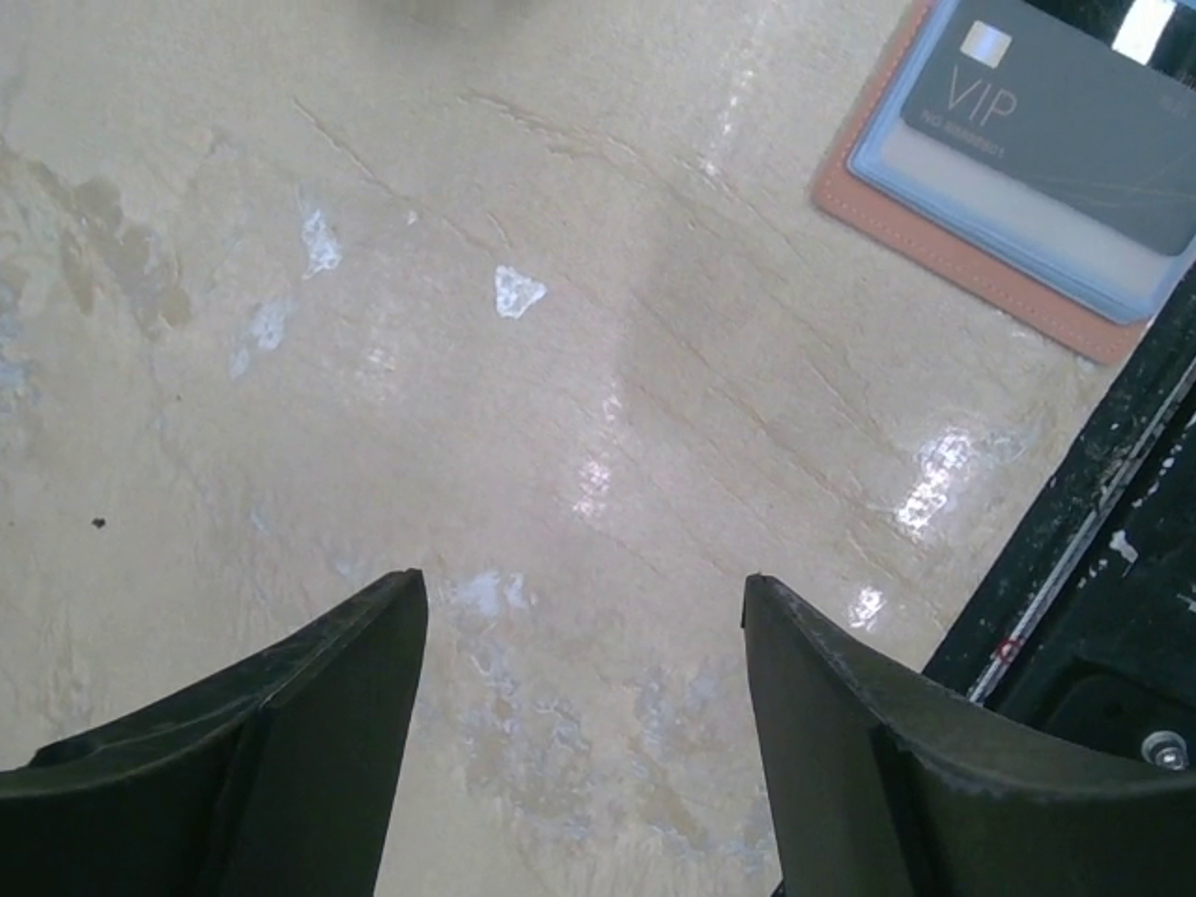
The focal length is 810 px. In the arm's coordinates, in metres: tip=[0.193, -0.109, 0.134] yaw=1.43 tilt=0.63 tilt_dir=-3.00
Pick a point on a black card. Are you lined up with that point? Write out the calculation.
Black card: at (1109, 98)
Spot straight below the gripper: (670, 442)
Error right in the image ≈ 0.118 m
Error up in the image ≈ 0.103 m
Image right, in the arm's axes = (cos(yaw), sin(yaw)) = (cos(1.43), sin(1.43)) = (0.140, 0.990)
Image up, in the arm's axes = (-sin(yaw), cos(yaw)) = (-0.990, 0.140)
Move = error right × image right + error up × image up = 0.118 × (0.140, 0.990) + 0.103 × (-0.990, 0.140) = (-0.085, 0.131) m
Goal = tip + move = (0.193, -0.109) + (-0.085, 0.131) = (0.108, 0.022) m
Length of the move = √((-0.085)² + 0.131²) = 0.156 m
Lined up (within 0.02 m)? 0.156 ≥ 0.02, so no
